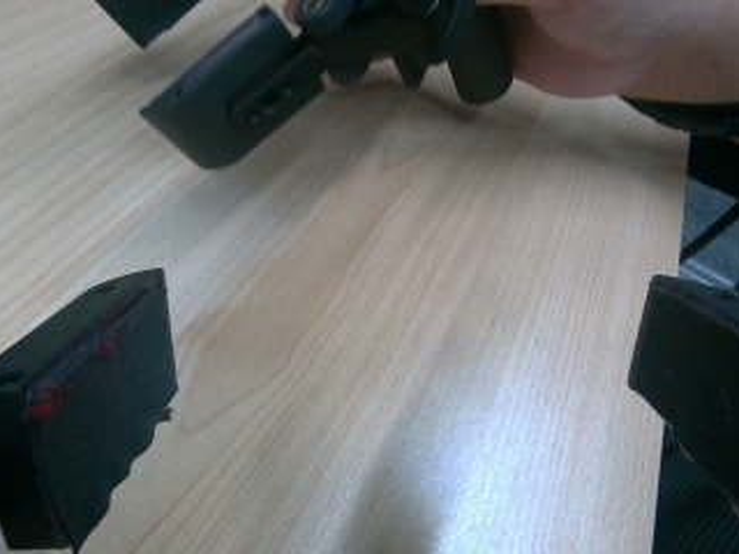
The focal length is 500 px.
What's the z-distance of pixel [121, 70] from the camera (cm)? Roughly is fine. 21
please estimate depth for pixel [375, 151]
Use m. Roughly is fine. 0.21
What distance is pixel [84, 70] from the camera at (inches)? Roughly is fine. 8
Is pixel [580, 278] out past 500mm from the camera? No
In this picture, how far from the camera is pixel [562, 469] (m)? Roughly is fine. 0.15
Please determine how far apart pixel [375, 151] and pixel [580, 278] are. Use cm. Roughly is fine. 10
